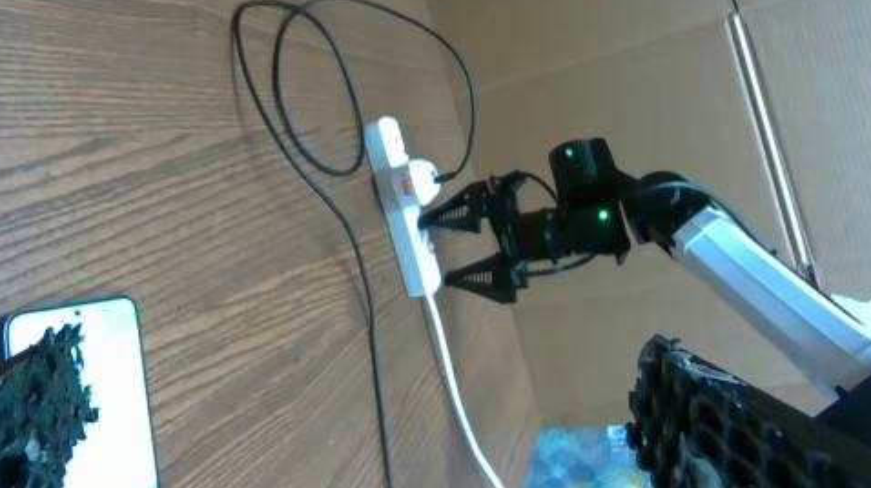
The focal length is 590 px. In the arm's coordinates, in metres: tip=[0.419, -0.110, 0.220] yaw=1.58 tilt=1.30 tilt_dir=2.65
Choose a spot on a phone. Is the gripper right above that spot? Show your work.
Phone: at (115, 459)
Where the gripper would land: left of the picture
Offset right in the picture: about 0.139 m
Offset up in the picture: about 0.006 m
Picture right, in the arm's axes = (cos(yaw), sin(yaw)) = (cos(1.58), sin(1.58)) = (-0.009, 1.000)
Picture up, in the arm's axes = (-sin(yaw), cos(yaw)) = (-1.000, -0.009)
Move = offset right * picture right + offset up * picture up = 0.139 * (-0.009, 1.000) + 0.006 * (-1.000, -0.009) = (-0.007, 0.139) m
Goal = tip + move = (0.419, -0.110) + (-0.007, 0.139) = (0.412, 0.029) m
Length of the move = sqrt((-0.007)^2 + 0.139^2) = 0.139 m
Lined up (within 0.02 m)? 0.139 >= 0.02, so no
